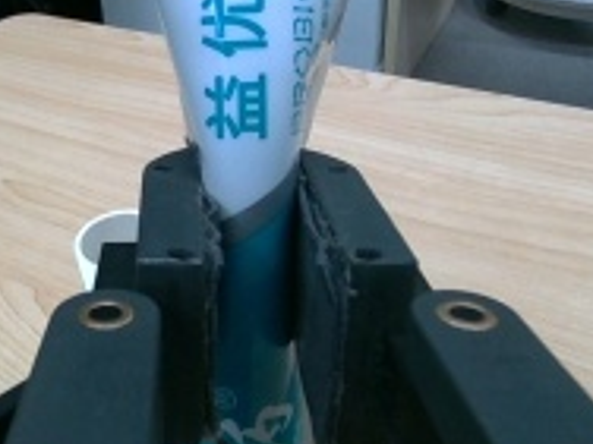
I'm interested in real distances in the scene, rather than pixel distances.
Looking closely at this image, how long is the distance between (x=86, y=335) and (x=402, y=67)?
61.35 inches

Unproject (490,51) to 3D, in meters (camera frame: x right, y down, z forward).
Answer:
(0.463, -0.417, 1.730)

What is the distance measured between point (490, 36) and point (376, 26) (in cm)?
48.1

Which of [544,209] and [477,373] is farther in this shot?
[544,209]

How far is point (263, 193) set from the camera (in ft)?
0.29

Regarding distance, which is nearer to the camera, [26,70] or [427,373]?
[427,373]

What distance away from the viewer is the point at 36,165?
1.147 ft

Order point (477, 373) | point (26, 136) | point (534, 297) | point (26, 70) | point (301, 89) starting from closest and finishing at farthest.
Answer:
point (477, 373)
point (301, 89)
point (534, 297)
point (26, 136)
point (26, 70)

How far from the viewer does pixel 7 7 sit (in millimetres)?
1334

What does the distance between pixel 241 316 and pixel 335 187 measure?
21 mm

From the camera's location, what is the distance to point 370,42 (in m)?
1.47

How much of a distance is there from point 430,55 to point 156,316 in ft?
5.72

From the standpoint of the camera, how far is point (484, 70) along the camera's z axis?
1.66 metres

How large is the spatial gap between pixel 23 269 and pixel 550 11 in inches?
67.61

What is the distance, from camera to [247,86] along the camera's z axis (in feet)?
0.28

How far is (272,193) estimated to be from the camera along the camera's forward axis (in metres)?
0.09

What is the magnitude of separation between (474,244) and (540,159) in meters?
0.07

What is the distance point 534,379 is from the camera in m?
0.07

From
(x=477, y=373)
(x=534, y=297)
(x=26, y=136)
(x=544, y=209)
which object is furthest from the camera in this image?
(x=26, y=136)

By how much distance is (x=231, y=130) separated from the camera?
0.09 m

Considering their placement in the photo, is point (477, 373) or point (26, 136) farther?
point (26, 136)

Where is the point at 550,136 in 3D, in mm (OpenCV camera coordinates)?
(126, -44, 367)

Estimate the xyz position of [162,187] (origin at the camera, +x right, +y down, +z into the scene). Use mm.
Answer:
(-18, -5, 89)
